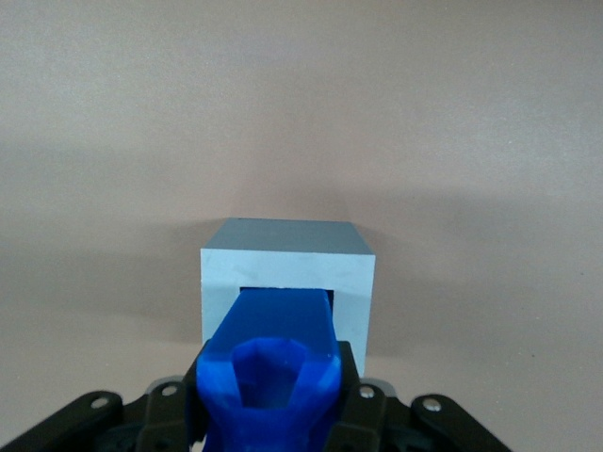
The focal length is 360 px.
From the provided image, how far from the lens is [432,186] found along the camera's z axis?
264 mm

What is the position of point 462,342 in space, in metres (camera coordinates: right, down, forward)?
(0.127, 0.094, 0.293)

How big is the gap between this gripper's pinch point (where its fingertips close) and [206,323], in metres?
0.055

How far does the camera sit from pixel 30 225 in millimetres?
255

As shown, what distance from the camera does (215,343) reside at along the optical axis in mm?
124

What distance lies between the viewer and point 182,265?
0.267m

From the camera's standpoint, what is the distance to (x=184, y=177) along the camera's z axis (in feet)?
0.830

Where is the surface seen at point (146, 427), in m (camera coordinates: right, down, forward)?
(-0.037, 0.047, 0.084)

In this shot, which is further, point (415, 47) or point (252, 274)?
point (415, 47)

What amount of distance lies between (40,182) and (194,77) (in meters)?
0.129

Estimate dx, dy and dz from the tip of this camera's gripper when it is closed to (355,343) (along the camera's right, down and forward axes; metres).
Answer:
(0.038, 0.012, 0.047)

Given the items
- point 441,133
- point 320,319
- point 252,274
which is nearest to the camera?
point 320,319

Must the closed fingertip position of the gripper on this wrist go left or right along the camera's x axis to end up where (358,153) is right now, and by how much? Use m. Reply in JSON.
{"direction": "right", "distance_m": 0.047}

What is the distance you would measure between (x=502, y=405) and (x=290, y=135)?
11.34 inches

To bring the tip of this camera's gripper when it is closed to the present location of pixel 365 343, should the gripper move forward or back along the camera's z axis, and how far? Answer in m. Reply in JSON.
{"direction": "forward", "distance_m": 0.048}

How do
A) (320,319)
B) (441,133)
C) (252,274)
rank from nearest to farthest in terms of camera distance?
(320,319)
(252,274)
(441,133)

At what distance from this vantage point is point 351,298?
0.636 feet

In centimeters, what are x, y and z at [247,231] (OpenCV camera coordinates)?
(-3.6, 0.3, 22.4)

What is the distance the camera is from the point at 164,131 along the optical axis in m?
0.246

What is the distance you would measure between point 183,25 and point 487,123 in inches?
8.52

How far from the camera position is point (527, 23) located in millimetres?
242

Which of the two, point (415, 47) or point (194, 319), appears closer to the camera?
point (415, 47)

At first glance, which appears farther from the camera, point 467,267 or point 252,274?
point 467,267

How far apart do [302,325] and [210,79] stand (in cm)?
17.9

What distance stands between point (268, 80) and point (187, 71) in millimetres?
53

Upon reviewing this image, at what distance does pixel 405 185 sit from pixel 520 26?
0.129 m

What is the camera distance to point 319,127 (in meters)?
0.250
